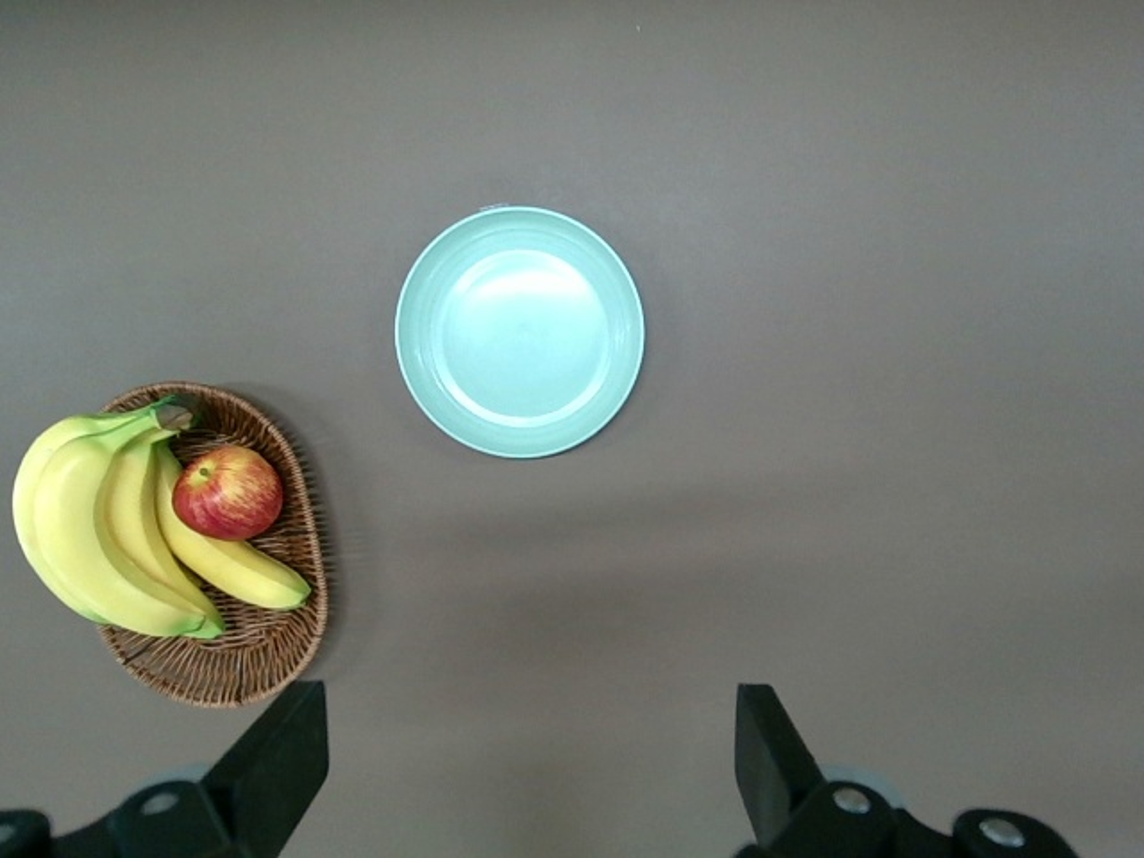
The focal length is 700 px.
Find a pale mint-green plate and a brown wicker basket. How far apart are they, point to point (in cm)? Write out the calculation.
Pale mint-green plate: pixel (519, 308), depth ~ 56.6 cm
Brown wicker basket: pixel (263, 651), depth ~ 60.2 cm
Difference in the image plane ~ 37.0 cm
Depth difference = 60.2 - 56.6 = 3.6 cm
Distance = sqrt(difference in the image plane**2 + depth difference**2) = sqrt(37.0**2 + 3.6**2) = 37.2 cm
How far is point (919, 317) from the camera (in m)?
0.56
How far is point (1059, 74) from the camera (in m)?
0.53
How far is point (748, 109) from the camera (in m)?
0.55
